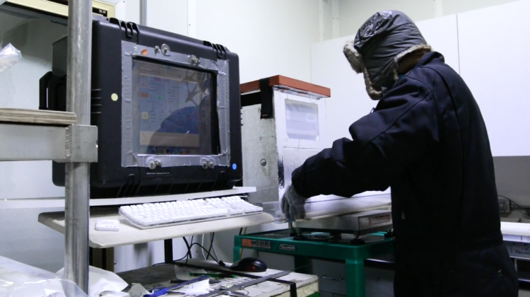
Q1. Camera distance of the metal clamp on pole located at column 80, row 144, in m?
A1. 1.37 metres

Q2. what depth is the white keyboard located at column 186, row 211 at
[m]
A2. 1.79 metres

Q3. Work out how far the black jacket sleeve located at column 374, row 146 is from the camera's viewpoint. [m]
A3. 1.90 metres

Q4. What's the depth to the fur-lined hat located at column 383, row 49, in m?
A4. 2.14 metres

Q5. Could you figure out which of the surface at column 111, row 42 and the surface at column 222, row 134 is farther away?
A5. the surface at column 222, row 134

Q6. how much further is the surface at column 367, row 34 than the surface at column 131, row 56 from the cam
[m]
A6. 0.30 metres

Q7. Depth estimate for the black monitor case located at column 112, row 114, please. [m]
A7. 1.80 metres

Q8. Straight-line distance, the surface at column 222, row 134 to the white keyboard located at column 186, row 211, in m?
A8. 0.40 metres

